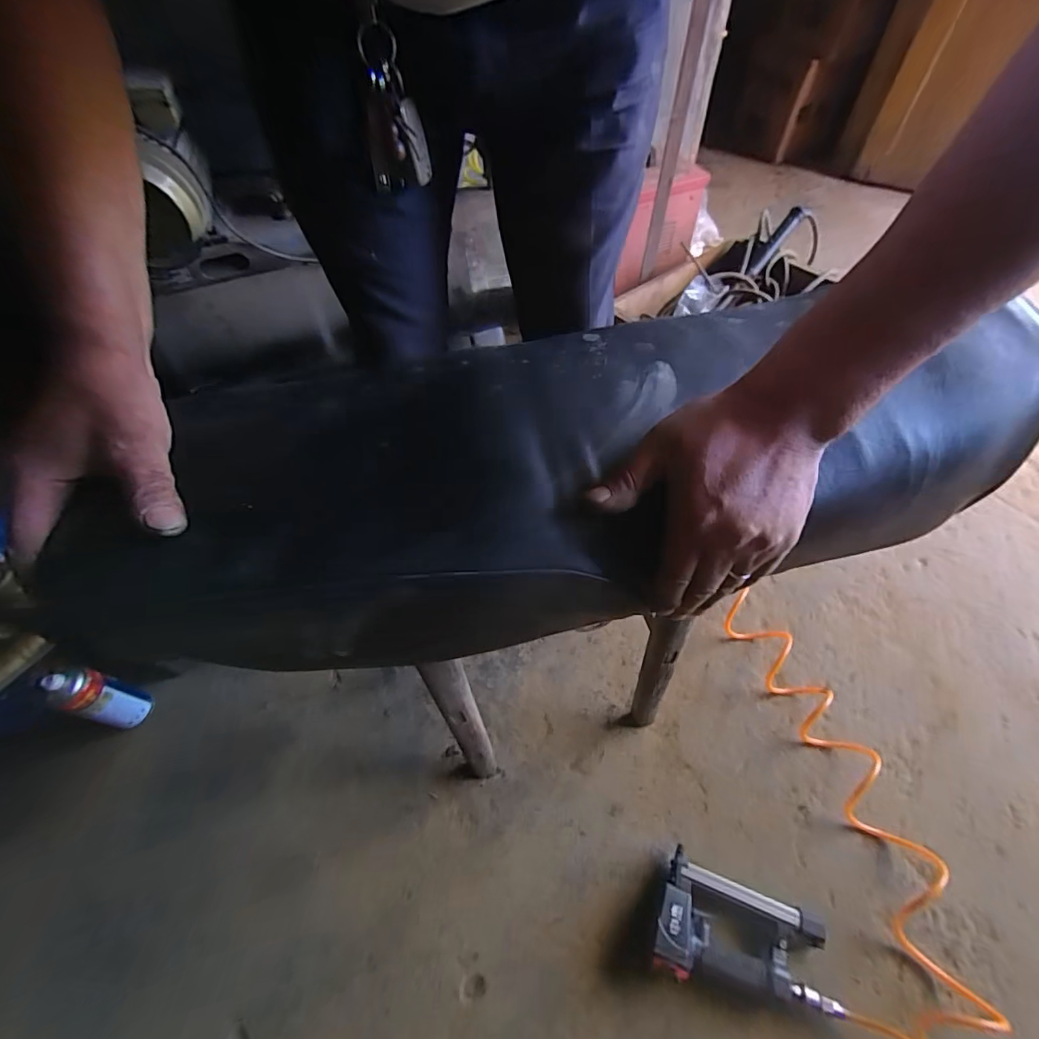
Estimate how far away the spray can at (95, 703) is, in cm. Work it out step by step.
Edges: (39, 680), (150, 713)
True size ≈ 19.0 cm
Apparent size = sqrt((150 - 39)^2 + (713 - 680)^2) = 116 px
Focal length ≈ 470 px
Depth = focal length * true size / apparent size = 470 * 19.0 / 116 = 77.0 cm
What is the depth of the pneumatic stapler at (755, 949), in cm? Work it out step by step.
Edges: (657, 913), (847, 1012)
True size ≈ 27.9 cm
Apparent size = sqrt((847 - 657)^2 + (1012 - 913)^2) = 214 px
Depth = focal length * true size / apparent size = 470 * 27.9 / 214 = 61.3 cm
